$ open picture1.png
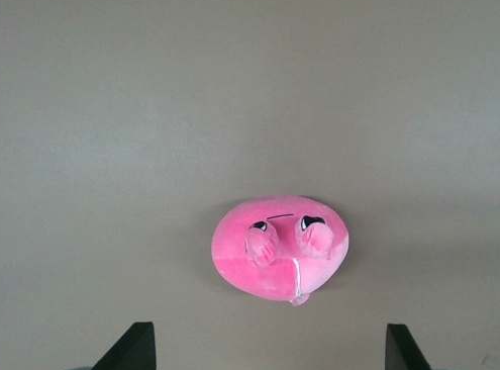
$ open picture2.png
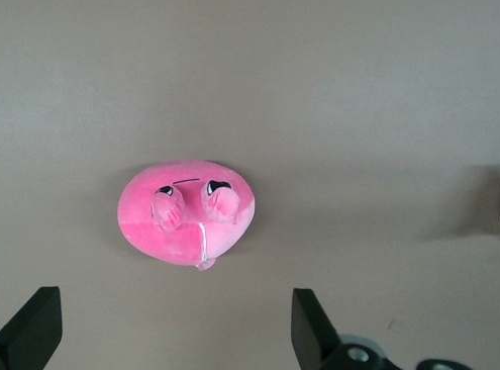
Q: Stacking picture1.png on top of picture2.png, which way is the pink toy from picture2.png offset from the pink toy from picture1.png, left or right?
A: left
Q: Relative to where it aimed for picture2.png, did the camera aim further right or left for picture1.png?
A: left
